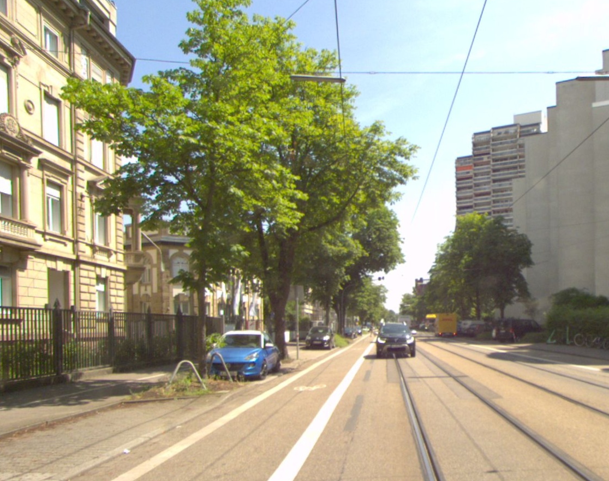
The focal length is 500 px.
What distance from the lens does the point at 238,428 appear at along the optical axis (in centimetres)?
846

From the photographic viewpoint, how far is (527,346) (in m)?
29.2

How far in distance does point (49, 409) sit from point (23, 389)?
2.42 meters

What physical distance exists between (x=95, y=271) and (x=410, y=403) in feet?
70.4

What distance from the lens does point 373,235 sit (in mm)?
45491

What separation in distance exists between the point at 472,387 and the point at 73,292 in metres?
20.5

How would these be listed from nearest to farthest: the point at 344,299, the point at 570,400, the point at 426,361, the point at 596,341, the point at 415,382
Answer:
the point at 570,400 < the point at 415,382 < the point at 426,361 < the point at 596,341 < the point at 344,299

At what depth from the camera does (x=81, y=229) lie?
87.0 feet

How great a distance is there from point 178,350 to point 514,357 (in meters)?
14.5

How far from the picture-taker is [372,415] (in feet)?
27.9

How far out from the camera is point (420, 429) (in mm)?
6979

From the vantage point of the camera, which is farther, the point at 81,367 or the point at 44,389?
the point at 81,367

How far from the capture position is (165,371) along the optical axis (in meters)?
18.4

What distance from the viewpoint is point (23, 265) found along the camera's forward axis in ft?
74.7

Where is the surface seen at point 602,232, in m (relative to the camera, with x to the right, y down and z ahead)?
(24.88, -0.95, 38.05)

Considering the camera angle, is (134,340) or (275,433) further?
(134,340)

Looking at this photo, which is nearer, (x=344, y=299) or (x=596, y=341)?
(x=596, y=341)

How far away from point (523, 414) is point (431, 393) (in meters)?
3.04

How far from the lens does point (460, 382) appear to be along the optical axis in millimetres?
12211

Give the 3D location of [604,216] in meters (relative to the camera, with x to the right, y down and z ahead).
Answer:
(25.01, -2.26, 38.18)

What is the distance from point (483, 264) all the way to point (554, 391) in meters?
43.6

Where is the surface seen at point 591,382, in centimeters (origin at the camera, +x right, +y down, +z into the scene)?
(747, 357, 1132)

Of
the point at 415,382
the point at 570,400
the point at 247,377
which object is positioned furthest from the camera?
the point at 247,377
